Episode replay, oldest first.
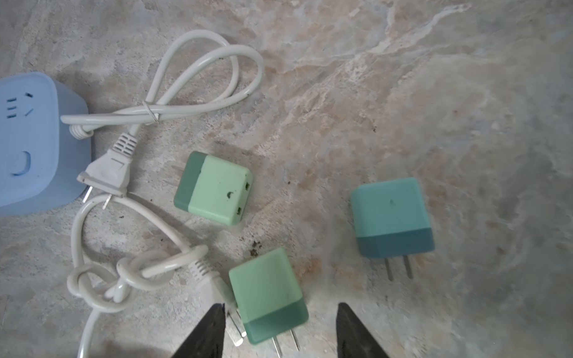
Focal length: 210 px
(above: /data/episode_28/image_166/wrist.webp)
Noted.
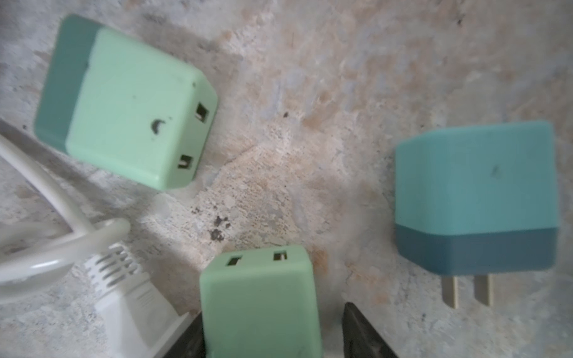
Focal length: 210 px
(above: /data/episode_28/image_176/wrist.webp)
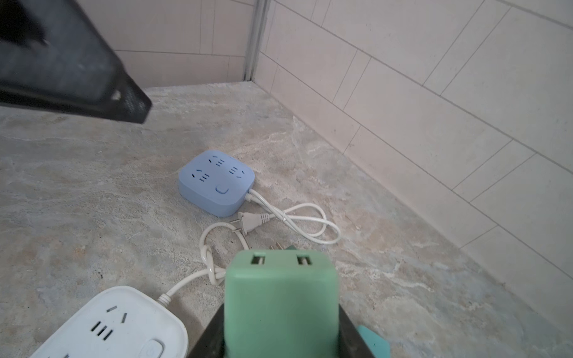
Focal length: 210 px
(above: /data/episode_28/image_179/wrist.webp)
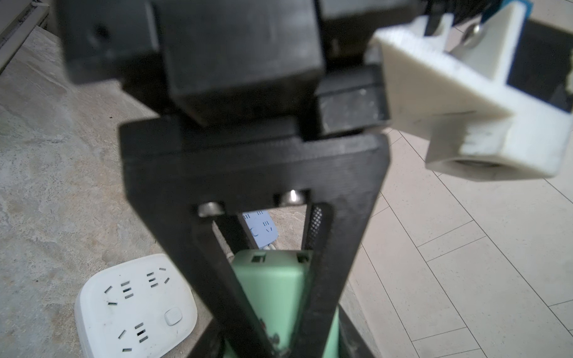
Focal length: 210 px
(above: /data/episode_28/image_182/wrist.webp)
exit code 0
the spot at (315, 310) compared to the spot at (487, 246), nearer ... spot at (315, 310)
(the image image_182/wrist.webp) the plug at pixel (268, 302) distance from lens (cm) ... 6.9
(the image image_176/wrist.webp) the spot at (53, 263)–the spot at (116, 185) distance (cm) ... 3.6
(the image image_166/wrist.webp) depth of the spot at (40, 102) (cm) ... 15.4
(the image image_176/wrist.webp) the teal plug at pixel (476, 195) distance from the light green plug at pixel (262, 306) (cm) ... 7.6
